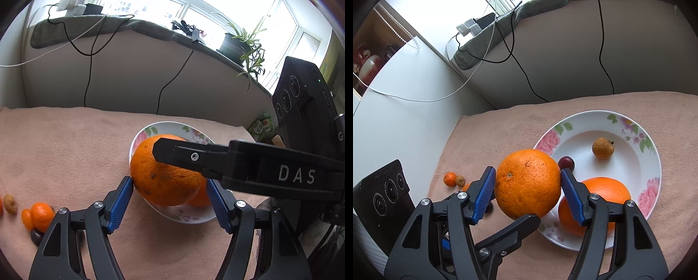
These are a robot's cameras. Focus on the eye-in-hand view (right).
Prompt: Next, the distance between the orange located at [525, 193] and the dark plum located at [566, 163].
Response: 0.09 m

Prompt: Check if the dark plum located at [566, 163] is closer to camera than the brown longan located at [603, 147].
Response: no

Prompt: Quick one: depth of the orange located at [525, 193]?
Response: 0.10 m

